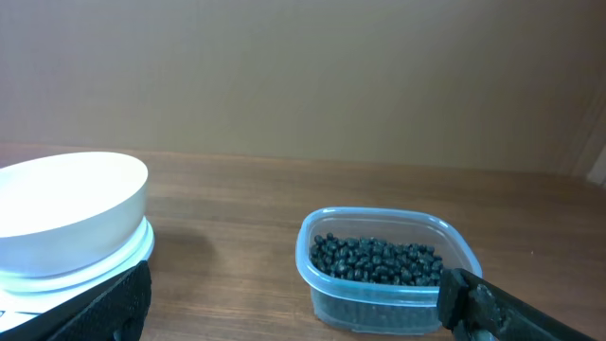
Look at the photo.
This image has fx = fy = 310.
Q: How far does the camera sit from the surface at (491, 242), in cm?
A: 41.3cm.
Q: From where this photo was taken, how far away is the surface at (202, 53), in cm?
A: 55.8cm.
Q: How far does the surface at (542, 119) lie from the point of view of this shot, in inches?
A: 22.5in.
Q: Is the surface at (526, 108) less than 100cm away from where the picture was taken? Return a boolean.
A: True
